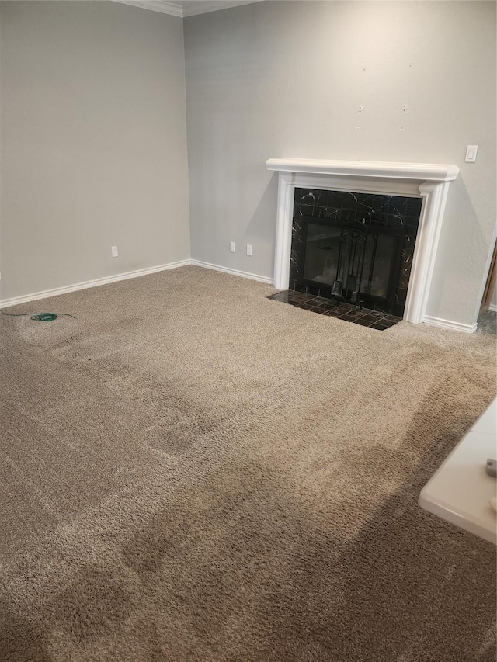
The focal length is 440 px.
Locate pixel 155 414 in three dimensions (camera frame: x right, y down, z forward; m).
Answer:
(-0.48, 0.43, 2.30)

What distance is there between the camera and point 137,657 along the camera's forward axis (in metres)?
1.23

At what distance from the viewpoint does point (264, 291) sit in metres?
4.27

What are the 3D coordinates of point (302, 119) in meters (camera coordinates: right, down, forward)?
(0.46, -1.81, 3.80)

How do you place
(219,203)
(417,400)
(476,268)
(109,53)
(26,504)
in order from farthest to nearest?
(219,203) > (109,53) > (476,268) > (417,400) > (26,504)

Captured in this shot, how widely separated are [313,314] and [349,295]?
1.55ft

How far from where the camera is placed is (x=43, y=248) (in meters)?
3.89

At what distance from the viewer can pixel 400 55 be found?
10.4 feet

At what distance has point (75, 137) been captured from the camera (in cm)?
386

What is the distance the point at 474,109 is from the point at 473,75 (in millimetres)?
204

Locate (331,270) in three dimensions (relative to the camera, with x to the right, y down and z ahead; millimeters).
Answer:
(757, -549, 4035)

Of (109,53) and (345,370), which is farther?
(109,53)

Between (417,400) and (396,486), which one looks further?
(417,400)

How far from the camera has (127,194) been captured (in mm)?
4375

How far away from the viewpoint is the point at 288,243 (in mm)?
4172

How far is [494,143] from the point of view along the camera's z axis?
2.94 m

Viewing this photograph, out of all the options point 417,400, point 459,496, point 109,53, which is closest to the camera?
point 459,496

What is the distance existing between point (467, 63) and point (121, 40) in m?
2.88

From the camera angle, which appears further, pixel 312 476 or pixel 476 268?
pixel 476 268

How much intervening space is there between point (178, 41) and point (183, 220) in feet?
5.64

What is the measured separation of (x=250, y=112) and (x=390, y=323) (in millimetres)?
2333

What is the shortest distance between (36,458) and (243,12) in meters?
3.95

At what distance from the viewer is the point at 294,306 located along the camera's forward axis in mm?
3875
